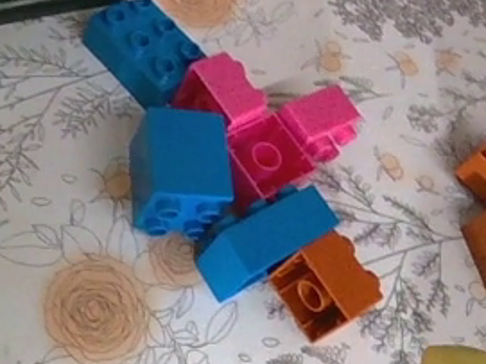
<question>To guard the small blue rectangular plastic brick at (138, 42) against a sideways collision with the orange brick at (325, 287), on which side of the small blue rectangular plastic brick at (138, 42) should a bumper go, right or left?</question>
<answer>right</answer>
<question>To touch the orange brick at (325, 287) and then the small blue rectangular plastic brick at (138, 42), should the gripper travel to the left or right?</question>
<answer>left</answer>
